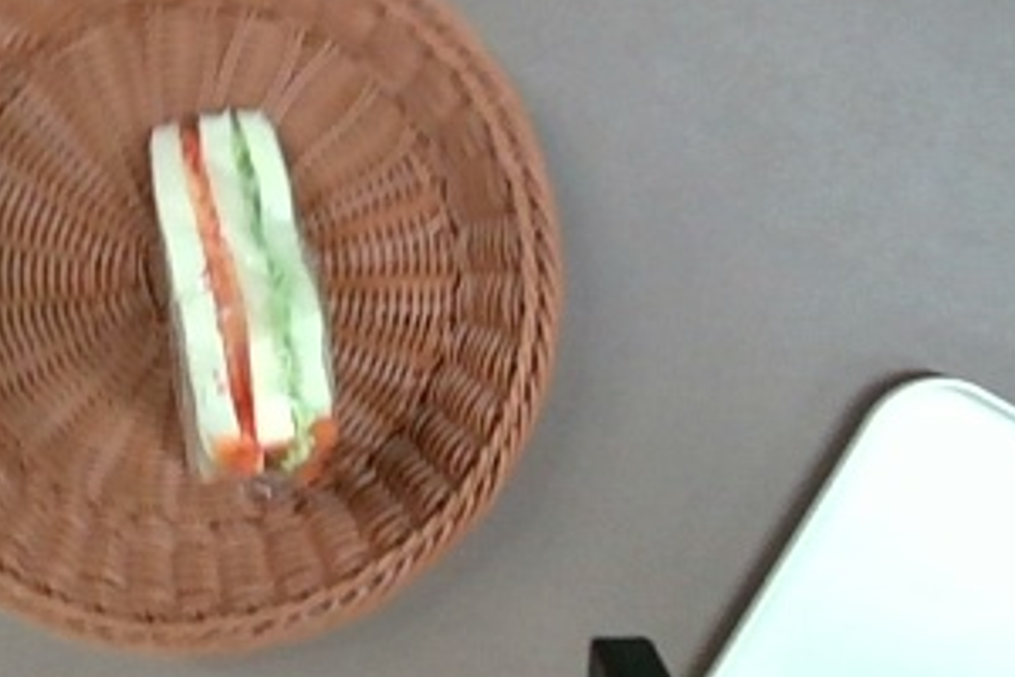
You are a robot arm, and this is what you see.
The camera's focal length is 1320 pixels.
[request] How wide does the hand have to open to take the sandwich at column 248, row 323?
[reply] Somewhere near 5.1 centimetres.
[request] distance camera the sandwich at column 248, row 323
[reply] I'd estimate 45.5 centimetres.
